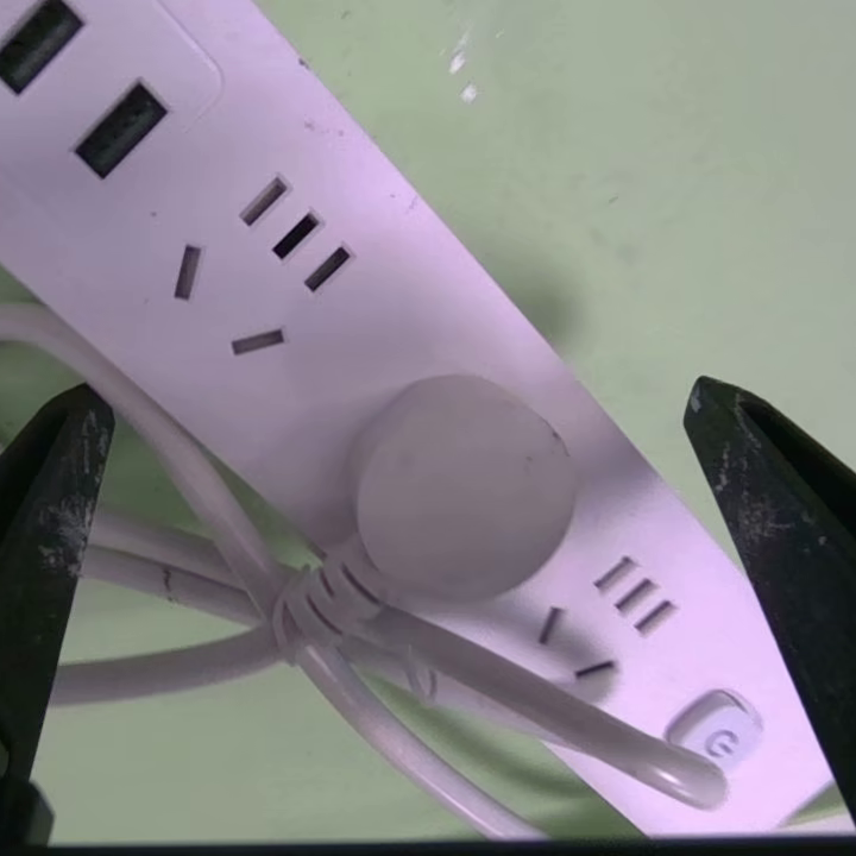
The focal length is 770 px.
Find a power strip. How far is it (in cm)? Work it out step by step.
Pixel: (123, 134)
Edge pixels: (214, 454), (431, 211)
Span in the image = sqrt((431 - 214)^2 + (454 - 211)^2) = 326 px
Actual span: about 4.3 cm
Depth = focal length * actual span / span in the image = 770 * 4.3 / 326 = 10.2 cm
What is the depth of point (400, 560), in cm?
9.6
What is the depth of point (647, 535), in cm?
11.6
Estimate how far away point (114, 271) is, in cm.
9.6
